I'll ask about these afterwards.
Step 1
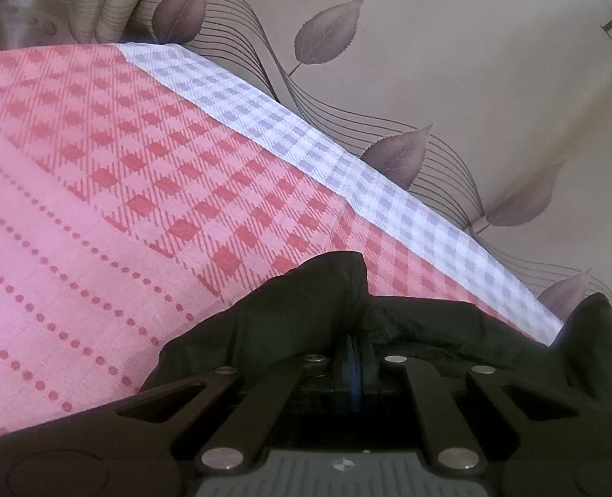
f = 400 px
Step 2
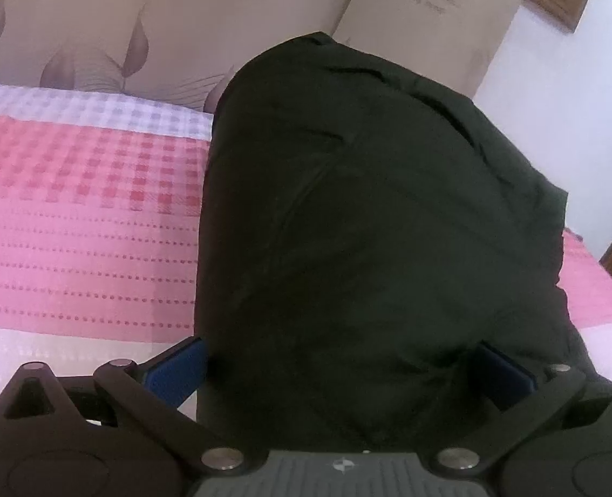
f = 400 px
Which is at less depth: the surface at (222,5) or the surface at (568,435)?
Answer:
the surface at (568,435)
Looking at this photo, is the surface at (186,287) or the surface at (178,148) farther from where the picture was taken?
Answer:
the surface at (178,148)
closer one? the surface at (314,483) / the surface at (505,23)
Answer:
the surface at (314,483)
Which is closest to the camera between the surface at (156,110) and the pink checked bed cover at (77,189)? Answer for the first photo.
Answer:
the pink checked bed cover at (77,189)
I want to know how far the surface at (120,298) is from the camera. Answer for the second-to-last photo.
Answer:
13.8 cm
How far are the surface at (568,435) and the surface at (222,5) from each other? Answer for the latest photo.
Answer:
50.5 cm
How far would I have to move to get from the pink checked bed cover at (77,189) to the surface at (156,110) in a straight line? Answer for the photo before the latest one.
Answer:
11.1 cm
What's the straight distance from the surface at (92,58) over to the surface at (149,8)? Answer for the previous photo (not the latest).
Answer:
13.1 cm
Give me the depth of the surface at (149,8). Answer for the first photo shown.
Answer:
34.2 cm
